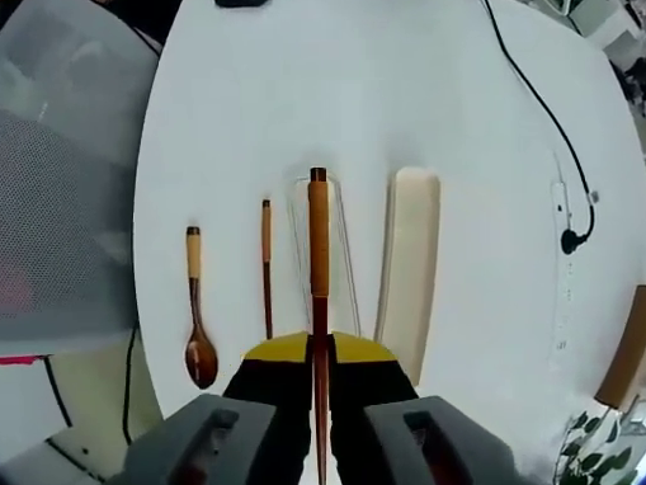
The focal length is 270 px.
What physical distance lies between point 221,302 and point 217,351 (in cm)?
5.9

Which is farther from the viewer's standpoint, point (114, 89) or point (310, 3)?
point (310, 3)

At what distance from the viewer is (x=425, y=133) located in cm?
28.1

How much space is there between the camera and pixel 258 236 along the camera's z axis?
0.902 feet

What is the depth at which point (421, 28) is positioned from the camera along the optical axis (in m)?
0.286

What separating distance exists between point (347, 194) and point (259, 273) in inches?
4.85

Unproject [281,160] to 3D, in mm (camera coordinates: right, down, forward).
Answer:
(-45, -88, 277)

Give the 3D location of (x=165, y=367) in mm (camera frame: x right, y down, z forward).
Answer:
(-194, 163, 269)

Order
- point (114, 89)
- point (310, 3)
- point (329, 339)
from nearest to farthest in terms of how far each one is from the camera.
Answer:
point (329, 339)
point (114, 89)
point (310, 3)

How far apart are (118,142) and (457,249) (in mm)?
459

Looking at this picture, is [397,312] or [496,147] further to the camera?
[496,147]

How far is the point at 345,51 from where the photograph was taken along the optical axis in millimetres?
282

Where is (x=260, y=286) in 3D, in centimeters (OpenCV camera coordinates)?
(-6.4, 4.7, 27.4)

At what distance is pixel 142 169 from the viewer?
274 millimetres

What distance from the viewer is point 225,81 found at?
279 millimetres

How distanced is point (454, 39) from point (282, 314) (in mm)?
455

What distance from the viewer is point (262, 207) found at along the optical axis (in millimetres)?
276

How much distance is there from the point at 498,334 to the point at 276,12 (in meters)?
0.546

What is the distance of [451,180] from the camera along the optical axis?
0.281 meters

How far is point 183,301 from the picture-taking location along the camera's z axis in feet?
0.891

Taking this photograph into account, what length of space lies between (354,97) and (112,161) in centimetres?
33.1

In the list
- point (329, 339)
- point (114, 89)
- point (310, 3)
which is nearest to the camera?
point (329, 339)

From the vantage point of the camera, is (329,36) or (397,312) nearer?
(397,312)
